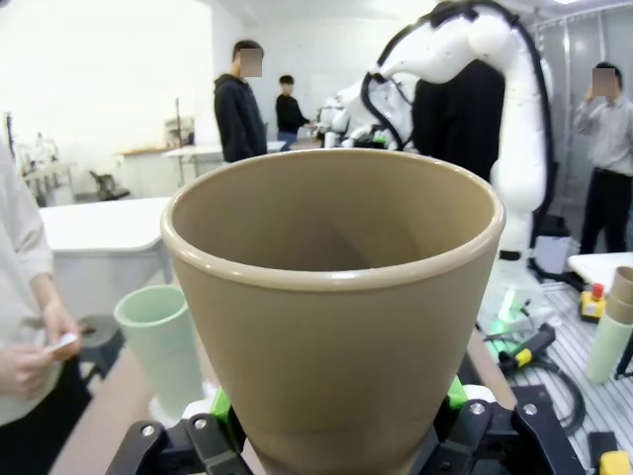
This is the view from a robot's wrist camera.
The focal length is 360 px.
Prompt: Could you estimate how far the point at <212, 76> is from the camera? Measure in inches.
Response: 134.9 inches

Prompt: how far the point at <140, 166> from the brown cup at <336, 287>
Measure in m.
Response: 4.429 meters

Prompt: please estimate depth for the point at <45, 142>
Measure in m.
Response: 3.734 meters

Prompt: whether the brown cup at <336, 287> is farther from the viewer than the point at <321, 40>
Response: nope

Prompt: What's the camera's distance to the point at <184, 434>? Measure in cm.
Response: 9.0 centimeters

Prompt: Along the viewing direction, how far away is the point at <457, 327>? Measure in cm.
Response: 6.9 centimeters

